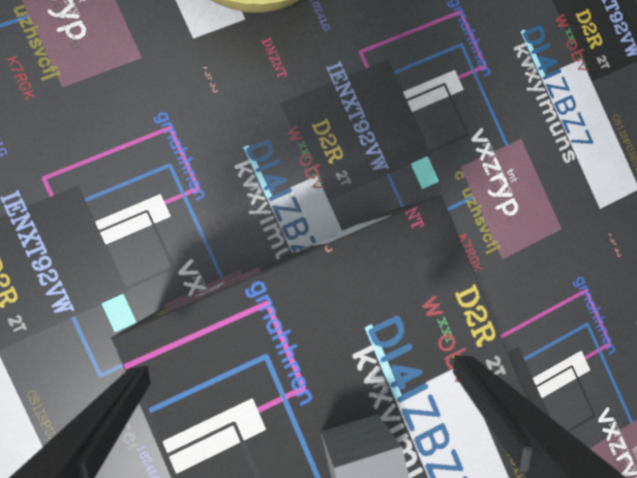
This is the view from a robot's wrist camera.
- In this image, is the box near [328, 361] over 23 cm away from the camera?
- no
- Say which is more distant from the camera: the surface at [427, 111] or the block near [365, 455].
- the surface at [427, 111]
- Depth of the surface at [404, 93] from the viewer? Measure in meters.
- 0.209 m
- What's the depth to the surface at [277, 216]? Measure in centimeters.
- 19.3 cm
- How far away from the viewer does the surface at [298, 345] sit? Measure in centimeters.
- 13.5 cm
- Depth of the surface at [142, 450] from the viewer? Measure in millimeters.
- 176 mm
